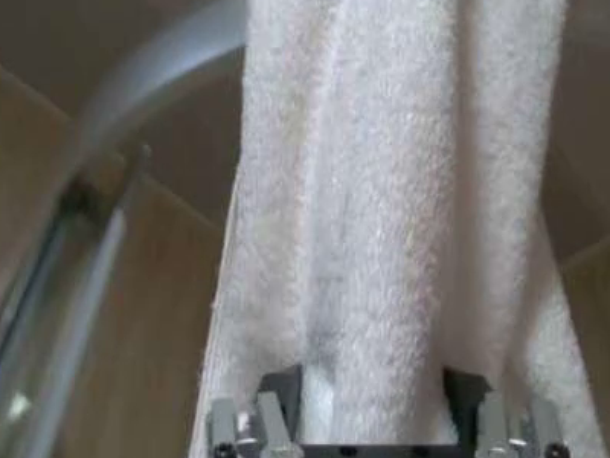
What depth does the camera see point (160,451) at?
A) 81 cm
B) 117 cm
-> A)
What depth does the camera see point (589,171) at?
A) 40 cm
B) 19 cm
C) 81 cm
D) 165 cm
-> C)
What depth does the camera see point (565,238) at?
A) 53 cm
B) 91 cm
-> B)
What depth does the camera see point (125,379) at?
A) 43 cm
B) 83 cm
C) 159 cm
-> B)
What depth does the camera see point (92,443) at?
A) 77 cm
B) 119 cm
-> A)
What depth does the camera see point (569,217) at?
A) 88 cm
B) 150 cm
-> A)
